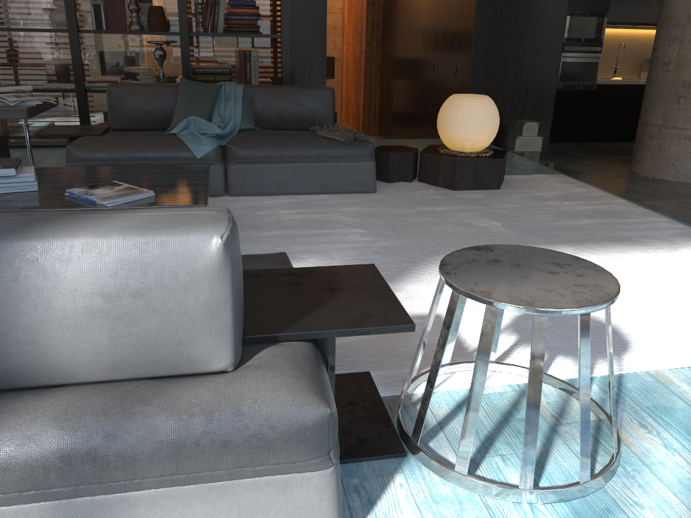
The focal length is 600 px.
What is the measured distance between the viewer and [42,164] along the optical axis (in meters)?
4.89

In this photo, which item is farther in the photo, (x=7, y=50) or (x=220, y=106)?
(x=7, y=50)

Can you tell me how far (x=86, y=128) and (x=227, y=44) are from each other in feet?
7.76

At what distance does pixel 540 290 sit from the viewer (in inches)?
56.7

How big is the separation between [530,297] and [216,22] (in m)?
5.16

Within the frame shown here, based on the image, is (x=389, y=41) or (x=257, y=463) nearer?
(x=257, y=463)

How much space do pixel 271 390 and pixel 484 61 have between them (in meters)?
5.66

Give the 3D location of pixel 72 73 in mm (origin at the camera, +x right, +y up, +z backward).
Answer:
(-2593, 1766, -5684)

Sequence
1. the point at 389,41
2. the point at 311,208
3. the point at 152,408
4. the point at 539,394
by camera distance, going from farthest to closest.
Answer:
the point at 389,41
the point at 311,208
the point at 539,394
the point at 152,408

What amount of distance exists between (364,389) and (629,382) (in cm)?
88

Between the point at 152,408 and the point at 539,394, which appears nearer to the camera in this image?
the point at 152,408

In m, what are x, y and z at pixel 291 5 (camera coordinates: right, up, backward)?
(-0.50, 2.34, -5.53)

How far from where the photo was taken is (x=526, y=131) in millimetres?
5947

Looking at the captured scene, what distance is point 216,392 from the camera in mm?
1170

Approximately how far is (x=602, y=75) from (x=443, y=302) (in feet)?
30.7

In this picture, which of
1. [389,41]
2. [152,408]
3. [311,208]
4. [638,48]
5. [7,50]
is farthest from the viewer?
[638,48]

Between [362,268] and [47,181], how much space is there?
6.68ft

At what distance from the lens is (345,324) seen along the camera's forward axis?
4.72 ft

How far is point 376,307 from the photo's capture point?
1535mm

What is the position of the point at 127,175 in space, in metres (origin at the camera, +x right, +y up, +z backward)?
(-1.16, 0.44, -3.19)

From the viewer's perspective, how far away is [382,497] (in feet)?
4.74

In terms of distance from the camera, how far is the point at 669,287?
2728mm

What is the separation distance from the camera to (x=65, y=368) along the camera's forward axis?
117cm
